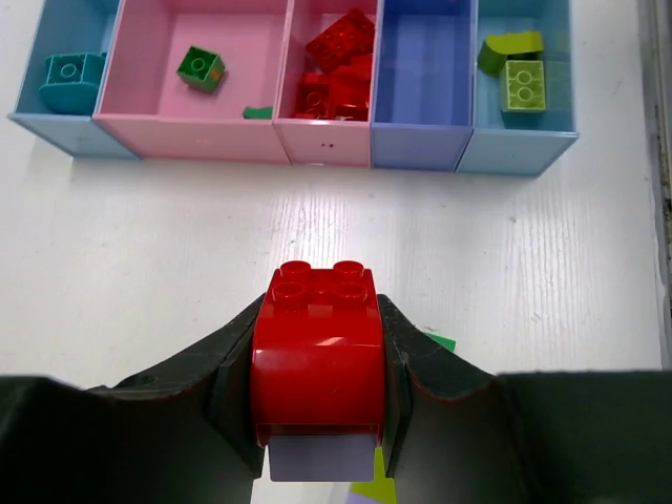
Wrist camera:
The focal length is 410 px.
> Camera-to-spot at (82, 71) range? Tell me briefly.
Roughly 35.1 centimetres from the viewpoint.
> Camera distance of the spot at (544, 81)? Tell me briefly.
35.2 centimetres or so.
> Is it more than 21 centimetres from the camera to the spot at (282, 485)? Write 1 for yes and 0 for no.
1
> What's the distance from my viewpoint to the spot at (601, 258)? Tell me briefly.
Depth: 34.4 centimetres.
